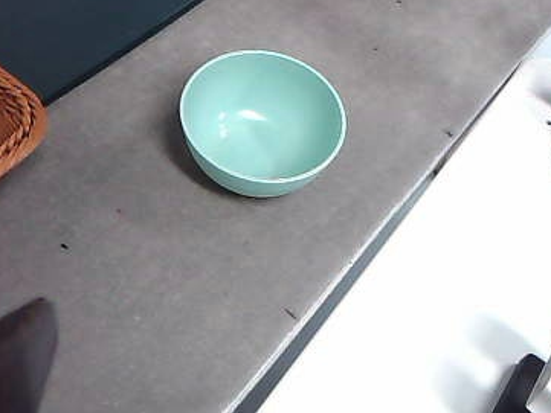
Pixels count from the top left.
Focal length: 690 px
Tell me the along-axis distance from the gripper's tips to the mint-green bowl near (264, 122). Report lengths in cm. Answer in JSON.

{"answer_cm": 41.1}

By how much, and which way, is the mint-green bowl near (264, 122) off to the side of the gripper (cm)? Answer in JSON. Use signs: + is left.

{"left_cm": 4.1}

